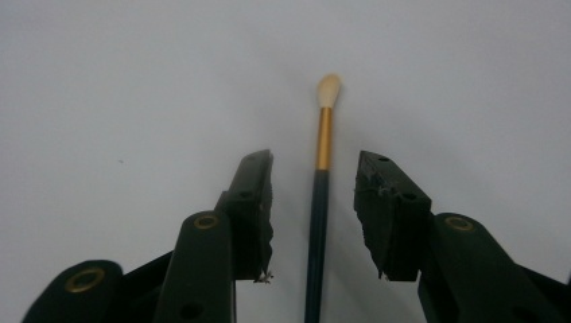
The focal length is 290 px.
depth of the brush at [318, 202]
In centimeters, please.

approx. 14.1 centimeters

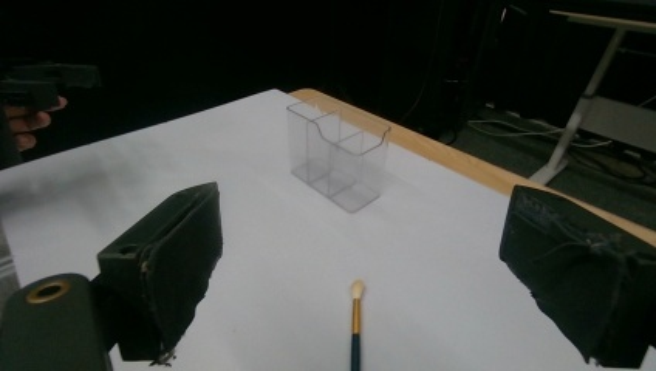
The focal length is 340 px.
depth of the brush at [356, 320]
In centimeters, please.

approx. 29.7 centimeters

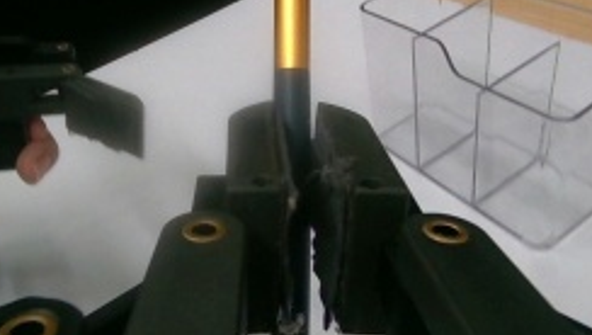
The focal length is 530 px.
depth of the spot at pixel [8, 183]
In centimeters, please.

approx. 39.9 centimeters

